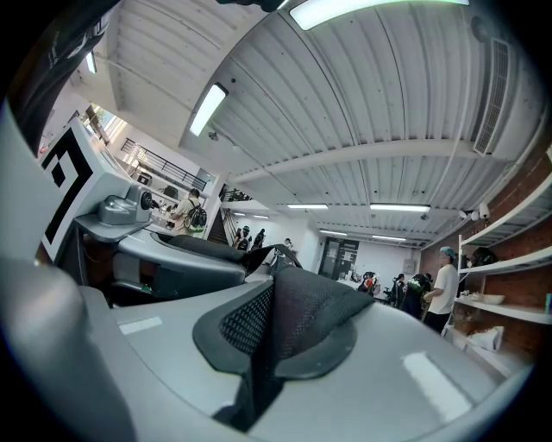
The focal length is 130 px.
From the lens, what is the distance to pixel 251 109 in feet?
5.31

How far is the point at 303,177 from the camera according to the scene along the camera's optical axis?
304.5cm

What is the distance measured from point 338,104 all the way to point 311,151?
978mm

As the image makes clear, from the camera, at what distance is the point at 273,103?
57.21 inches

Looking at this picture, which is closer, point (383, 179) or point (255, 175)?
point (383, 179)

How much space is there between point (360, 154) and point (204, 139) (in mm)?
3153

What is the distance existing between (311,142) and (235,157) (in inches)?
77.63

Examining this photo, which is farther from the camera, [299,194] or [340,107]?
[299,194]

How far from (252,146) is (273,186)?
1.61 m

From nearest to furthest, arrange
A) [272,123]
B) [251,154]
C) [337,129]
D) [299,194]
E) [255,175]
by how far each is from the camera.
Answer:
[337,129], [272,123], [251,154], [255,175], [299,194]

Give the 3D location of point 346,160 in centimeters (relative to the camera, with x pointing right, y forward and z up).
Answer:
(108.9, 182.6, 90.8)

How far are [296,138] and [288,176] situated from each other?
1.23 m

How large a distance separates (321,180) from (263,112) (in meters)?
1.93

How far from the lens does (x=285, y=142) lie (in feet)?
7.10

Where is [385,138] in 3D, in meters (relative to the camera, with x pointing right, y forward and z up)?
(1.514, 1.349, 1.111)

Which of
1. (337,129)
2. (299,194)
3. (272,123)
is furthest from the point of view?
(299,194)

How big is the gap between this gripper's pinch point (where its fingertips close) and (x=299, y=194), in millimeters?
4019

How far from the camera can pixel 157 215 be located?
7.373 ft

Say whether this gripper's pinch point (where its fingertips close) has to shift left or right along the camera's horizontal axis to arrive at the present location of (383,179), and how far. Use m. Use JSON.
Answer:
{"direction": "right", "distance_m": 2.127}

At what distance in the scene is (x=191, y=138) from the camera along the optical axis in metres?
2.48

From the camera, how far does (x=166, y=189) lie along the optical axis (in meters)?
2.38

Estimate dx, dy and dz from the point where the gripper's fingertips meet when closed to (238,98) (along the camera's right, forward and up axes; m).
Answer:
(-0.563, 1.356, 1.783)

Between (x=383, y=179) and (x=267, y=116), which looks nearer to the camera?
(x=267, y=116)

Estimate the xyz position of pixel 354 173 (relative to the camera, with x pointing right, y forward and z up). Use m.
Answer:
(1.552, 2.317, 0.873)

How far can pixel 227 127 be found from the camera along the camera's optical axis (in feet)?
6.81

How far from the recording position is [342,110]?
126.3cm
